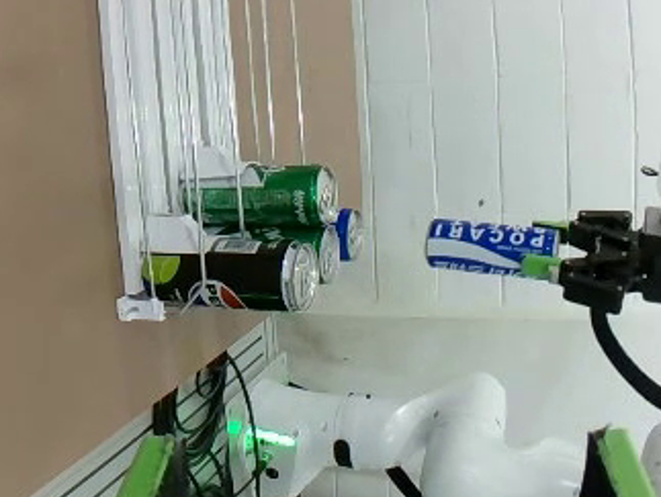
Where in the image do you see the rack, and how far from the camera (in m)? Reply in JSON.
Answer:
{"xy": [179, 109], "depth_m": 0.646}

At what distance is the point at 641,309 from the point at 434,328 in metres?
0.621

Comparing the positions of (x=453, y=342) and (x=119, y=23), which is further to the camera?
(x=453, y=342)

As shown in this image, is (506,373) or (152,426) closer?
(152,426)

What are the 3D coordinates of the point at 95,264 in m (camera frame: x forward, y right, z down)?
(0.550, -0.180, 0.013)

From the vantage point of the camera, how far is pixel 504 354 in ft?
7.068

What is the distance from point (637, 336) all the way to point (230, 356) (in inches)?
54.52

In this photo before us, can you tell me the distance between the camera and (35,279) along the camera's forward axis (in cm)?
48.3

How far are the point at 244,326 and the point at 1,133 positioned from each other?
41.4cm

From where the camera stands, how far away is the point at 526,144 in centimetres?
201.4

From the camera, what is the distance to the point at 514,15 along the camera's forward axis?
194.3 centimetres

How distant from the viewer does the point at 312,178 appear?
60.8 cm

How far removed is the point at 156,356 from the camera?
2.097ft

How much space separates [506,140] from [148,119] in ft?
5.204

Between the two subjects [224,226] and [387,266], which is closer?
[224,226]

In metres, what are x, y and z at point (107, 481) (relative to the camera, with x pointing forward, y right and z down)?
(0.811, -0.256, 0.275)

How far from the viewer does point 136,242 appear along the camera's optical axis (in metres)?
0.585

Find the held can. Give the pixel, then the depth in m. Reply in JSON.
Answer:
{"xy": [494, 246], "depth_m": 0.719}

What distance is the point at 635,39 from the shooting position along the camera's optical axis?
1836 millimetres
